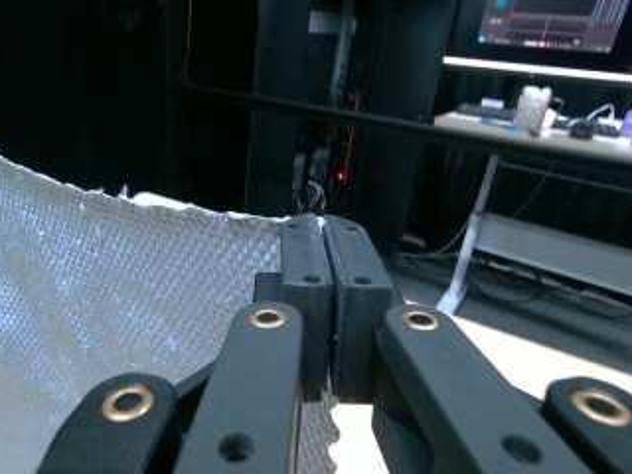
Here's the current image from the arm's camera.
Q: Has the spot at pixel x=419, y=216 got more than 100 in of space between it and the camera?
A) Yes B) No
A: B) No
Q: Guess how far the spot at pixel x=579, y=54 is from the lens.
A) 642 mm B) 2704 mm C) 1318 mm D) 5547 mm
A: C) 1318 mm
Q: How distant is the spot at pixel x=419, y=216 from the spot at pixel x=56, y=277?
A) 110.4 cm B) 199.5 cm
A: B) 199.5 cm
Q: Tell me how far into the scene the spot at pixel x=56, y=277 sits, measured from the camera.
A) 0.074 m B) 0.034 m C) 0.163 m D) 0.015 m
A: C) 0.163 m
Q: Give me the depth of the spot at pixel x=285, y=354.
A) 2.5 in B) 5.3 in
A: A) 2.5 in
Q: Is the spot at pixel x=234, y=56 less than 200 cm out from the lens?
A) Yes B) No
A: A) Yes
